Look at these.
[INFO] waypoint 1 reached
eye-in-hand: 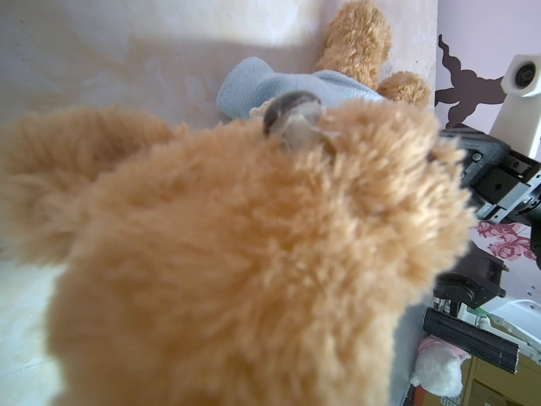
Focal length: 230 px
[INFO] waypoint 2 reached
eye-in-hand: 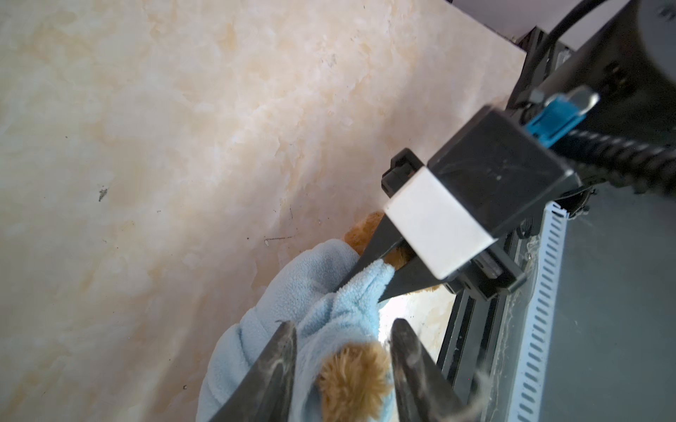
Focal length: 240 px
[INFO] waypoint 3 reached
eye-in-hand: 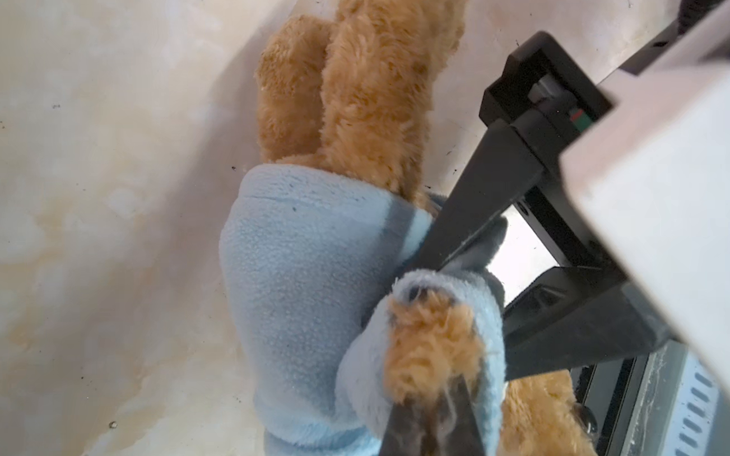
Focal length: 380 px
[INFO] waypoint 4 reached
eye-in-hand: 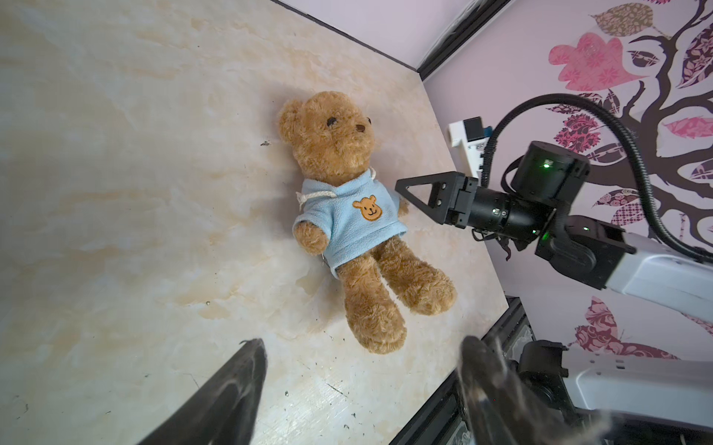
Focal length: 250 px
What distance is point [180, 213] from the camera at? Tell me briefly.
The distance between the lens and point [180, 213] is 26.3 cm.
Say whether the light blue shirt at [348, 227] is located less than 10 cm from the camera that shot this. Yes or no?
no
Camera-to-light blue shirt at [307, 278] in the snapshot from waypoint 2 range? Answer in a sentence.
The camera is separated from the light blue shirt at [307, 278] in the snapshot from waypoint 2 by 16.6 cm.
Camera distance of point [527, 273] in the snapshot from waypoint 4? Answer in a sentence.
The camera is separated from point [527, 273] in the snapshot from waypoint 4 by 70.0 cm.
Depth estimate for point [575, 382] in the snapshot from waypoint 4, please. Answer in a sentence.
The camera's distance to point [575, 382] in the snapshot from waypoint 4 comes out to 35.3 cm.
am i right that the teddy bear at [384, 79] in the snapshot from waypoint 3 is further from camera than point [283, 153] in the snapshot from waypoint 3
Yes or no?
no
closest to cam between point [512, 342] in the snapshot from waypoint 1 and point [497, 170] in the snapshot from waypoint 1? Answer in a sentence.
Of point [512, 342] in the snapshot from waypoint 1 and point [497, 170] in the snapshot from waypoint 1, the one in front from the camera's view is point [497, 170] in the snapshot from waypoint 1.
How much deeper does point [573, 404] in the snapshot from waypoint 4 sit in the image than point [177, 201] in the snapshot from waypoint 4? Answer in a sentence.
The range offset of point [573, 404] in the snapshot from waypoint 4 beyond point [177, 201] in the snapshot from waypoint 4 is 9.3 cm.
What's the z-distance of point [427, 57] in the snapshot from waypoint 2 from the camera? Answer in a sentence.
In camera coordinates, point [427, 57] in the snapshot from waypoint 2 has a depth of 40.3 cm.
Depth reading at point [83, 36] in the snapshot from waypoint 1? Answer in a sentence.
From where the picture was taken, point [83, 36] in the snapshot from waypoint 1 is about 11.7 cm away.
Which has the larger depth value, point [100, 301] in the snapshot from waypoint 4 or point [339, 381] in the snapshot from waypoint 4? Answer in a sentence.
Comparing how far point [100, 301] in the snapshot from waypoint 4 and point [339, 381] in the snapshot from waypoint 4 are from the camera, the farther is point [339, 381] in the snapshot from waypoint 4.
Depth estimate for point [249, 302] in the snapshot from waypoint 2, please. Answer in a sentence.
The range from the camera to point [249, 302] in the snapshot from waypoint 2 is 25.2 cm.
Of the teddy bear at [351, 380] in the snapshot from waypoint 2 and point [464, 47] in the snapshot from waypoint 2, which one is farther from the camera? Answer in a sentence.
When point [464, 47] in the snapshot from waypoint 2 and the teddy bear at [351, 380] in the snapshot from waypoint 2 are compared by camera distance, the farther is point [464, 47] in the snapshot from waypoint 2.
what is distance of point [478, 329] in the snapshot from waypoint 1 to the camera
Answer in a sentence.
The camera is separated from point [478, 329] in the snapshot from waypoint 1 by 59.3 cm.
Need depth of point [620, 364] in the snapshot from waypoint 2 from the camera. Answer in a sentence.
The range from the camera to point [620, 364] in the snapshot from waypoint 2 is 30.9 cm.
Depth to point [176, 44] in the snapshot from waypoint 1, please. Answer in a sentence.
The distance from the camera to point [176, 44] in the snapshot from waypoint 1 is 14.2 cm.
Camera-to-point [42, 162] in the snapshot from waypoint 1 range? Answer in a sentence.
The depth of point [42, 162] in the snapshot from waypoint 1 is 7.1 cm.
